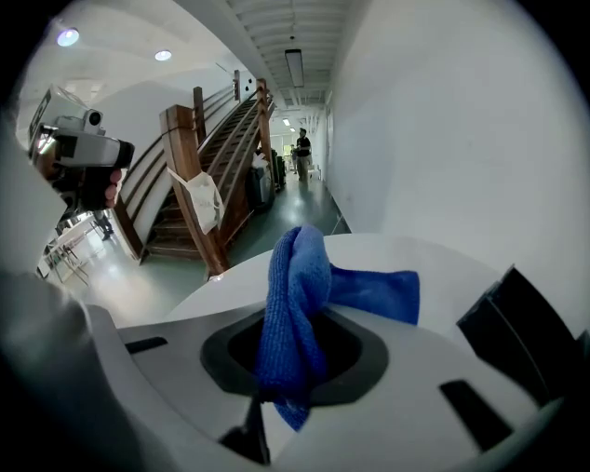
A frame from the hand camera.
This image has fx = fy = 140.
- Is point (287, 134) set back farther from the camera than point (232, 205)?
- yes
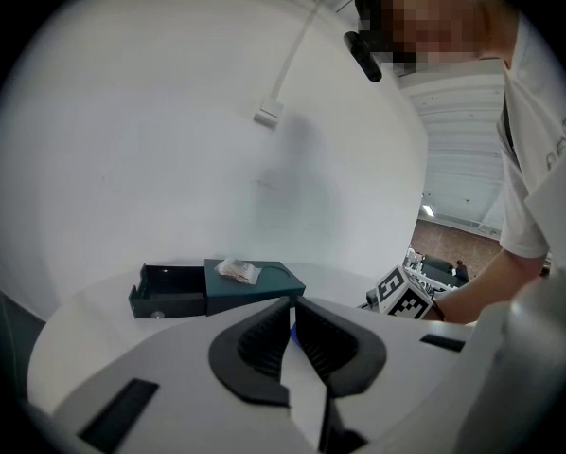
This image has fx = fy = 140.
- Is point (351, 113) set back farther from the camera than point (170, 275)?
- yes
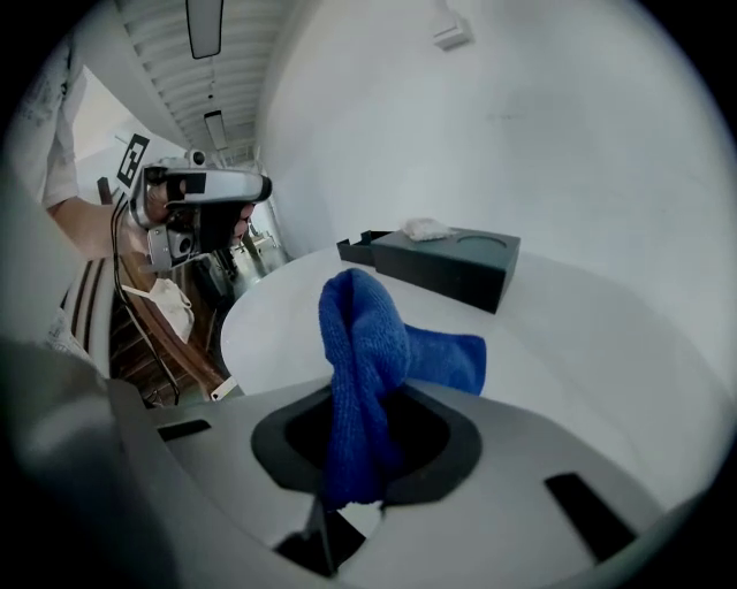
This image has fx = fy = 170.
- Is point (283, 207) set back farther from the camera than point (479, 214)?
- yes
